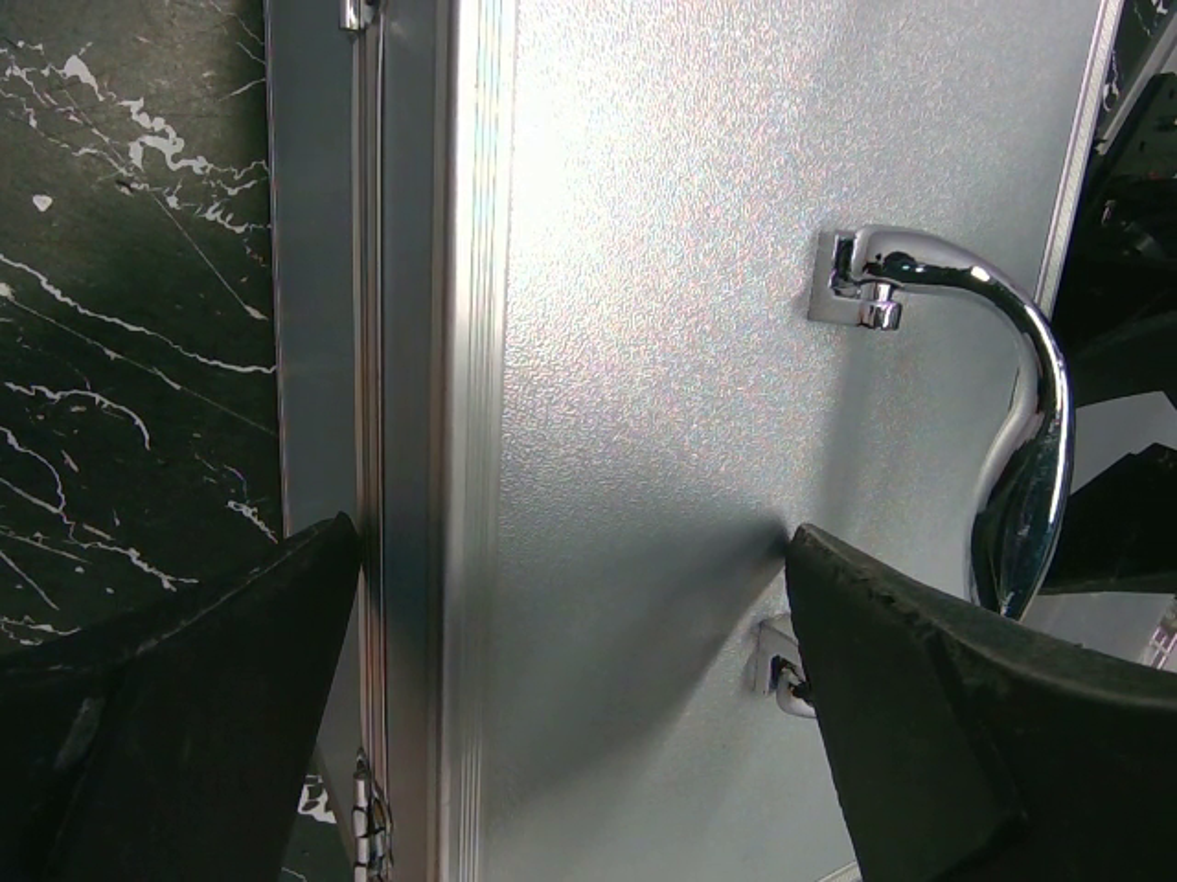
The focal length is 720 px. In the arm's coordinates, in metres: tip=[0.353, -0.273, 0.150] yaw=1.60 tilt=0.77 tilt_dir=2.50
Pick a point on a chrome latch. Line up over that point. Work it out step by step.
Chrome latch: at (778, 653)
Going straight down, the gripper lands at: (566, 537)
Error right in the picture ≈ 0.034 m
Error up in the picture ≈ -0.023 m
Picture right, in the arm's axes = (cos(yaw), sin(yaw)) = (cos(1.60), sin(1.60)) = (-0.029, 1.000)
Picture up, in the arm's axes = (-sin(yaw), cos(yaw)) = (-1.000, -0.029)
Move = error right × picture right + error up × picture up = 0.034 × (-0.029, 1.000) + (-0.023) × (-1.000, -0.029) = (0.022, 0.035) m
Target = tip + move = (0.353, -0.273) + (0.022, 0.035) = (0.375, -0.238) m
Length of the move = √(0.022² + 0.035²) = 0.041 m
Lined up already (within 0.02 m)? 0.041 ≥ 0.02, so no
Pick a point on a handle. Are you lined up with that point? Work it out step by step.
Handle: at (868, 265)
Going straight down, the gripper lands at: (566, 537)
Error right in the picture ≈ 0.049 m
Error up in the picture ≈ 0.055 m
Picture right, in the arm's axes = (cos(yaw), sin(yaw)) = (cos(1.60), sin(1.60)) = (-0.029, 1.000)
Picture up, in the arm's axes = (-sin(yaw), cos(yaw)) = (-1.000, -0.029)
Move = error right × picture right + error up × picture up = 0.049 × (-0.029, 1.000) + 0.055 × (-1.000, -0.029) = (-0.056, 0.047) m
Target = tip + move = (0.353, -0.273) + (-0.056, 0.047) = (0.297, -0.226) m
Length of the move = √((-0.056)² + 0.047²) = 0.073 m
Lined up (within 0.02 m)? 0.073 ≥ 0.02, so no
